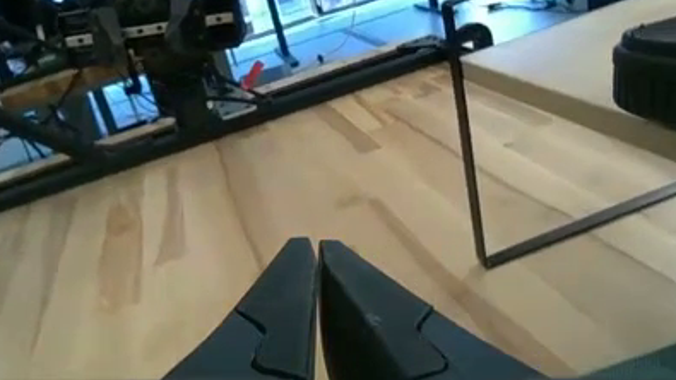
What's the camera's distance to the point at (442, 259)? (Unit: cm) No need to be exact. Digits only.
41
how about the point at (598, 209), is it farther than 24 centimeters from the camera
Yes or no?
yes
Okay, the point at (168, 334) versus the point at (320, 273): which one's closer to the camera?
point at (320, 273)
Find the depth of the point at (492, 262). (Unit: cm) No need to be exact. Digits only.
39
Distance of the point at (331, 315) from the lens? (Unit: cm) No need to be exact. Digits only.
9
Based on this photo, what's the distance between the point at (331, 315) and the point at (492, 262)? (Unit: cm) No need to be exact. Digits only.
32
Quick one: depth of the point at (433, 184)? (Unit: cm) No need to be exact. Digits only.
51
